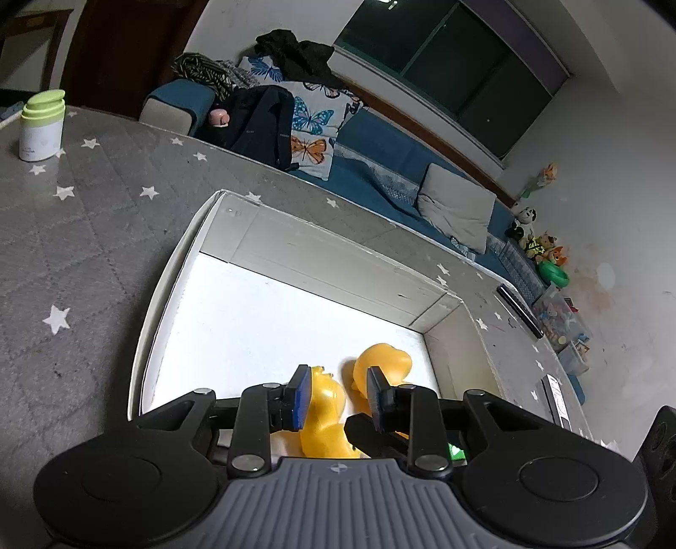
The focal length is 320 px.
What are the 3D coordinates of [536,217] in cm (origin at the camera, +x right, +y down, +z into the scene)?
(166.2, -68.0, 222.8)

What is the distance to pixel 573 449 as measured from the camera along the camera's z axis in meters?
0.052

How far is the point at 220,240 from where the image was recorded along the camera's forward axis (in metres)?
0.249

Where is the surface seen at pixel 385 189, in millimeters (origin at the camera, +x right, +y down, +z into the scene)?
(270, -643, 1789)

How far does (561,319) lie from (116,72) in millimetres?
3316

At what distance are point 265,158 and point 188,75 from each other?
536 mm

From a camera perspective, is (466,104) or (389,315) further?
(466,104)

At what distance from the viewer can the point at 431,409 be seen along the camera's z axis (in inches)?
3.51

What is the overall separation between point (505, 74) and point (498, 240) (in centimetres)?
162.6

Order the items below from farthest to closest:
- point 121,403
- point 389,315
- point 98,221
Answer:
1. point 389,315
2. point 98,221
3. point 121,403

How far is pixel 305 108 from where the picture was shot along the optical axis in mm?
1283

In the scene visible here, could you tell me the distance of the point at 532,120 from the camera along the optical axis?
2357 mm

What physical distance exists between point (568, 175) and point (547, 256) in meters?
0.777

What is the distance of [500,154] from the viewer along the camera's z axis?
2.637 m

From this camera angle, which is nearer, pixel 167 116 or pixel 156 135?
pixel 156 135

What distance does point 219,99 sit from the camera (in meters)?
1.048

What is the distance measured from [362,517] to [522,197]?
301.1cm

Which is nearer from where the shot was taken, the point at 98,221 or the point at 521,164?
the point at 98,221

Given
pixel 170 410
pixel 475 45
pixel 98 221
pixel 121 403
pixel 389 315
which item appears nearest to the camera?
pixel 170 410

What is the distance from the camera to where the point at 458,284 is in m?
0.548

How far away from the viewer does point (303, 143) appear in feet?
4.386

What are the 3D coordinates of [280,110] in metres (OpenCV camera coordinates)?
(-0.233, -0.733, 1.060)

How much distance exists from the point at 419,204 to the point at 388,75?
108.2 cm
